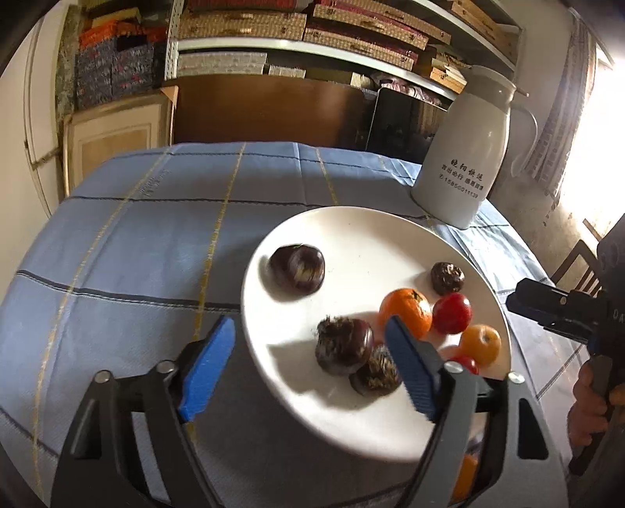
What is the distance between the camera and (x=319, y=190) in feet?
1.203

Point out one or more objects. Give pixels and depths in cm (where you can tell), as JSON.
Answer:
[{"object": "dark brown fruit", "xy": [344, 344], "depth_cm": 13.4}, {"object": "tall white jug", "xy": [465, 164], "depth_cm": 30.4}, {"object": "white plate", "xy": [352, 242], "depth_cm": 26.1}, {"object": "wooden chair", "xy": [578, 266]}]

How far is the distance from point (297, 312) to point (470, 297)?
0.195 meters

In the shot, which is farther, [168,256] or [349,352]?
[168,256]

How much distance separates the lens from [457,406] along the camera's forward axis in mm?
49

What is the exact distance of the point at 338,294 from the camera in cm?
21.1

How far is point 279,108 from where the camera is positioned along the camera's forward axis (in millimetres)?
882

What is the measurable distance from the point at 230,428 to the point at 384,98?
1.168m

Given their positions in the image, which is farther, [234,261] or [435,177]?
[435,177]

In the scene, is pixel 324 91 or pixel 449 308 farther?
pixel 324 91

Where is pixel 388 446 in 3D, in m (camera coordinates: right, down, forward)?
(0.045, 0.108, 0.100)

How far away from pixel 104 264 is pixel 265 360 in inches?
8.09

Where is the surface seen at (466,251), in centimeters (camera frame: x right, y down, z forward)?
(24.3, -0.9, 31.5)

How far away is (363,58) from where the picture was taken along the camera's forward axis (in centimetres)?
77.8

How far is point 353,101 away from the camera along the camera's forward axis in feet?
2.990

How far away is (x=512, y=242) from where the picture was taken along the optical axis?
14.61 inches

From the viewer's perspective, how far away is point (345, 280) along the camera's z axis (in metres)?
0.225

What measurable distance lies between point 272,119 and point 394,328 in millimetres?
1040
